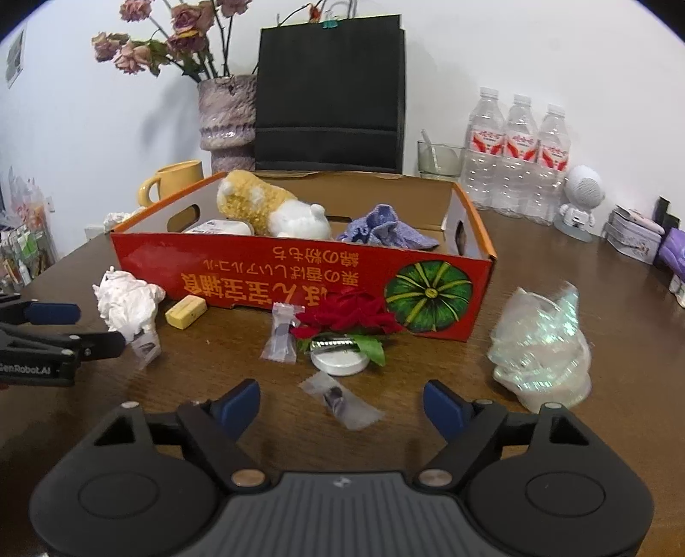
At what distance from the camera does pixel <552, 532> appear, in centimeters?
3.4 cm

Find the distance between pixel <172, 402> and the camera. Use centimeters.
17.7 cm

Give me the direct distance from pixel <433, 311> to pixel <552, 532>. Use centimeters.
18.5 cm

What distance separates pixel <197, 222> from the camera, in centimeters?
37.0 cm

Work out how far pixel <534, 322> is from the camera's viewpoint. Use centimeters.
15.9 cm

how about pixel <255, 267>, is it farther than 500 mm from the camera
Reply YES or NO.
NO

